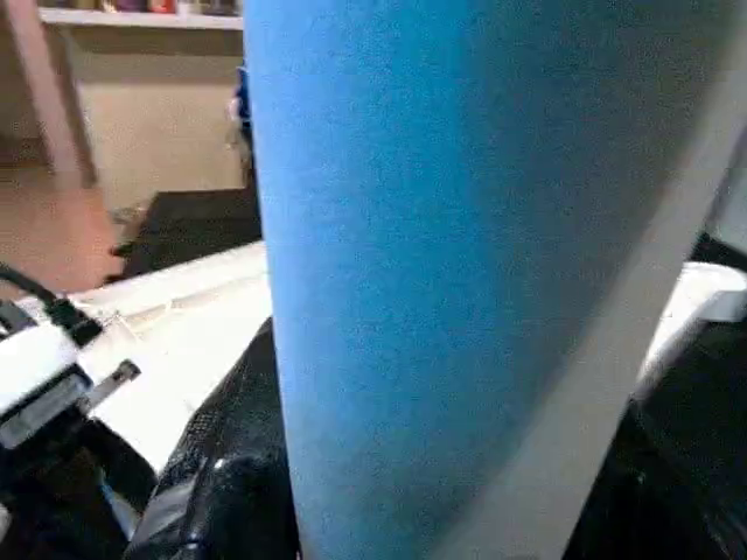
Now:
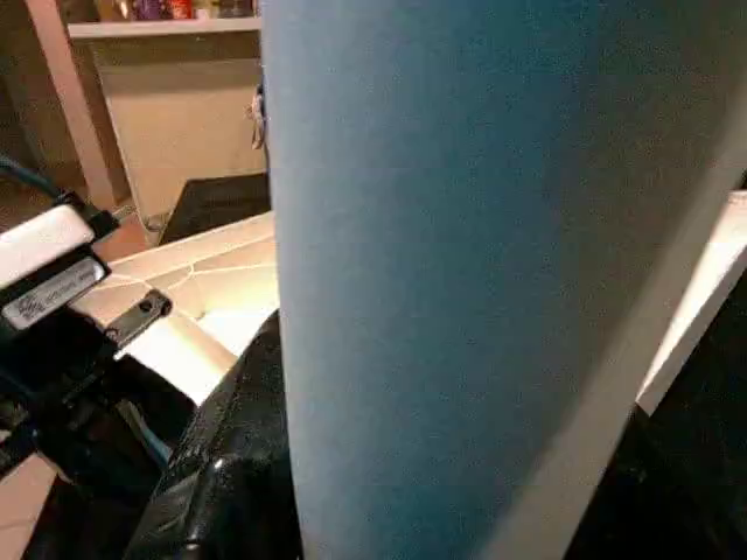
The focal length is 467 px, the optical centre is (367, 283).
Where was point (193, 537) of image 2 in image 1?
on the gripper
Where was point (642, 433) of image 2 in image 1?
on the gripper
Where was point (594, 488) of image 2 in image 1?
on the gripper
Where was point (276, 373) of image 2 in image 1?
on the gripper
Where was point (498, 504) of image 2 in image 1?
out of view
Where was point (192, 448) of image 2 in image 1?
on the gripper
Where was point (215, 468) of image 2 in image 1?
on the gripper
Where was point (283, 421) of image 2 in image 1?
on the gripper
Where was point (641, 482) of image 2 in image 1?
on the gripper
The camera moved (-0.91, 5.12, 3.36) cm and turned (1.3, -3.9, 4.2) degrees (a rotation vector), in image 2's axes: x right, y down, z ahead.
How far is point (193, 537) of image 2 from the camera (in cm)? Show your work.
Same point in image 1: it moves with the camera, so can't triangulate
Estimated depth ≈ 5.7 cm
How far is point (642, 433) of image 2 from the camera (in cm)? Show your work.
Same point in image 1: it moves with the camera, so can't triangulate
Estimated depth ≈ 7.1 cm
